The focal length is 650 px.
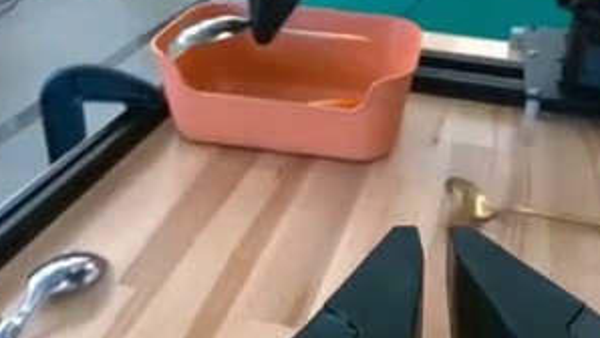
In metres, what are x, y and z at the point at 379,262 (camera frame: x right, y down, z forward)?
(0.011, 0.013, 0.088)

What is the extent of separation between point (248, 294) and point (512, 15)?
1.26m

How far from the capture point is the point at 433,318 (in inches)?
14.50

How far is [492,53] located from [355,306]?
26.95 inches

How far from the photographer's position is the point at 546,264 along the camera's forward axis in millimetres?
406

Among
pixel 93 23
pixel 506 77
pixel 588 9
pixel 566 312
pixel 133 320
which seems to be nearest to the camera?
pixel 566 312

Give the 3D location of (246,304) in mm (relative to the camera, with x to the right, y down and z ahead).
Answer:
(-29, 77, 381)

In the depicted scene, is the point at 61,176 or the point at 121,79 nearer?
the point at 61,176

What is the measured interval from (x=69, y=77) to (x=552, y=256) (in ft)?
1.31

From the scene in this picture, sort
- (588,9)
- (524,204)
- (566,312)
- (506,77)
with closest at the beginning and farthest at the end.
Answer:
(566,312), (524,204), (588,9), (506,77)

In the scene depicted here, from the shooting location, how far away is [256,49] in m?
0.61

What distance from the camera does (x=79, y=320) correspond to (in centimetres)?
37.2

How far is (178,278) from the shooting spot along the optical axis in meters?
0.40

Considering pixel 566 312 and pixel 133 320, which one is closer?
pixel 566 312

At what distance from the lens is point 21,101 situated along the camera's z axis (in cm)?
268.1

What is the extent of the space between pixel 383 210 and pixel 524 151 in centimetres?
15.4

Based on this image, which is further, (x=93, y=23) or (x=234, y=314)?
(x=93, y=23)

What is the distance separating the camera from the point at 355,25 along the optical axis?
1.909ft

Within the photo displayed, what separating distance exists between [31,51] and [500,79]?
2895 millimetres

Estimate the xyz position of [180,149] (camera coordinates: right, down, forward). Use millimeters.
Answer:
(-93, -16, 533)

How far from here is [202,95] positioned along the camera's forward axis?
509mm

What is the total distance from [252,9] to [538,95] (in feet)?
0.91

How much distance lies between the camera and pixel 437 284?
0.39 m
